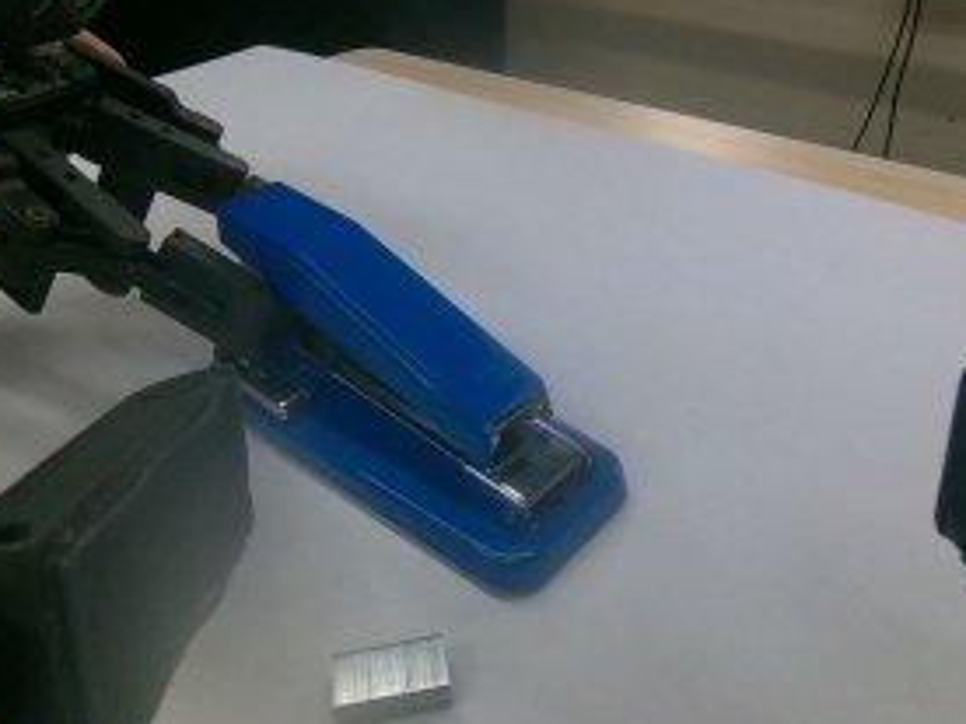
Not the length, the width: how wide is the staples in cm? 1.5 cm
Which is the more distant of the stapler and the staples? The stapler
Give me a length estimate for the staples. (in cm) 2.4 cm
